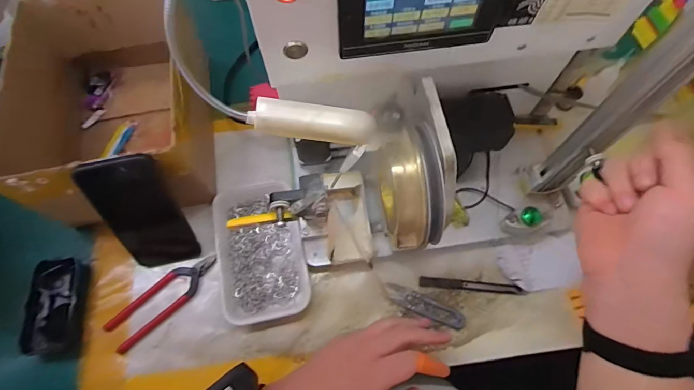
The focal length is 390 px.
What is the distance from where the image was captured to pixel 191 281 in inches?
18.95

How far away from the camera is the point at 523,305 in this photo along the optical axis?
1.536ft

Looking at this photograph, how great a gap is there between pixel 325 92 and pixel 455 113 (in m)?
0.188

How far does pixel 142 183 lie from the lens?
1.517 ft

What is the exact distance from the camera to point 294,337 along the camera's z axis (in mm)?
461

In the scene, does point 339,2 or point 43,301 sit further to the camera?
point 43,301

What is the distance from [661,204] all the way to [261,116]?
0.305m

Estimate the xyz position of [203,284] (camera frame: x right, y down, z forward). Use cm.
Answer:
(-17.7, 11.0, 48.0)

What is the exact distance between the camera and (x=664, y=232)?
0.295 m

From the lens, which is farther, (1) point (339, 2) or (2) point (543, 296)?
(2) point (543, 296)

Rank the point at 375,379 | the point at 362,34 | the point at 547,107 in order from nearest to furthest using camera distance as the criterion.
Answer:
the point at 362,34 < the point at 375,379 < the point at 547,107

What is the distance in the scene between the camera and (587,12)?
0.337 m

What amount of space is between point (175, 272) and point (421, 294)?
0.306m

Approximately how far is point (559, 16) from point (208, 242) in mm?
449

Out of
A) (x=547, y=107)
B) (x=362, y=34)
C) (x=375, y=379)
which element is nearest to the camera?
(x=362, y=34)

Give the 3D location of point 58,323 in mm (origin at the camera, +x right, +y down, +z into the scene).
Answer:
(-329, 147, 446)

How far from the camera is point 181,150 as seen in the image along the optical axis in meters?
0.435

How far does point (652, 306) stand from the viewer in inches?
11.75

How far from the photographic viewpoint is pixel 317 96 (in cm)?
38.3

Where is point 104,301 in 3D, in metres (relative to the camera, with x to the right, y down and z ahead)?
(-0.292, 0.128, 0.471)

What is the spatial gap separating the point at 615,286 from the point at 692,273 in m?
0.232

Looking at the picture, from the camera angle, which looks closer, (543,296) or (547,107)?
(543,296)

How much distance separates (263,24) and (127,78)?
0.410m
